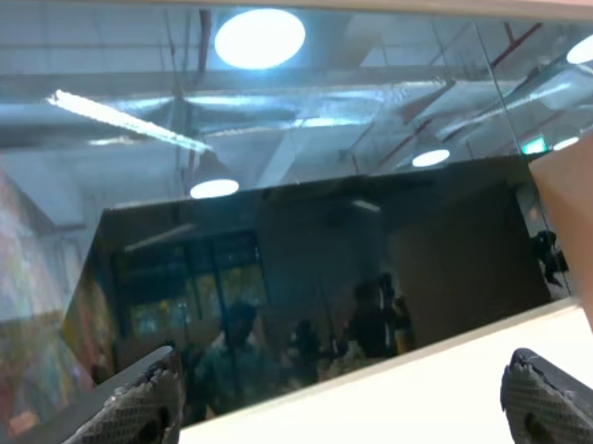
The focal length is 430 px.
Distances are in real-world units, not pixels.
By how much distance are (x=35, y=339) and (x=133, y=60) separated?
1987 mm

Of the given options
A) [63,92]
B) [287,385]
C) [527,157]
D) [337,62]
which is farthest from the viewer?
[337,62]

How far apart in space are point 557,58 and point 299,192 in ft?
9.099

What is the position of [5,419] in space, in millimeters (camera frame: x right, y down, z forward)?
(-460, 315, 732)

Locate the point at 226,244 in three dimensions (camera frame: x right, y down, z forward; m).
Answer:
(-0.146, 0.048, 0.932)

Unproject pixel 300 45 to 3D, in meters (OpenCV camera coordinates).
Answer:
(0.026, -0.979, 2.391)

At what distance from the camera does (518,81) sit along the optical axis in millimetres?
2989

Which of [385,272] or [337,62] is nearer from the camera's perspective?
[385,272]

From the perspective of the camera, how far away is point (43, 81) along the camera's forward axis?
233.8 cm

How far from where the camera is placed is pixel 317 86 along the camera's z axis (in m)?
2.693

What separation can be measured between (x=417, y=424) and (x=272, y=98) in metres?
2.210

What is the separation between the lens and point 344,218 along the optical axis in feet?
3.377

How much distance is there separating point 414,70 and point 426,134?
65.7cm

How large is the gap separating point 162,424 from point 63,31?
2.534m

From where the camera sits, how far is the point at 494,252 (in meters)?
1.122

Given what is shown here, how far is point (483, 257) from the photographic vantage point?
1108mm

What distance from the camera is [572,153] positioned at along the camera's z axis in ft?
3.301

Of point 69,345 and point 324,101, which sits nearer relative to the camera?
point 69,345

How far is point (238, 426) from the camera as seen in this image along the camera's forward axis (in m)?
0.784

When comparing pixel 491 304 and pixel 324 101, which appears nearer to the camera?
pixel 491 304

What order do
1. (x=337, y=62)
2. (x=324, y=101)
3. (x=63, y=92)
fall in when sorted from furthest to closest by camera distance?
(x=324, y=101) → (x=337, y=62) → (x=63, y=92)

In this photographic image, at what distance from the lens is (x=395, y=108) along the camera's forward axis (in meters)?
2.947

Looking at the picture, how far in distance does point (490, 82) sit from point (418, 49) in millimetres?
717
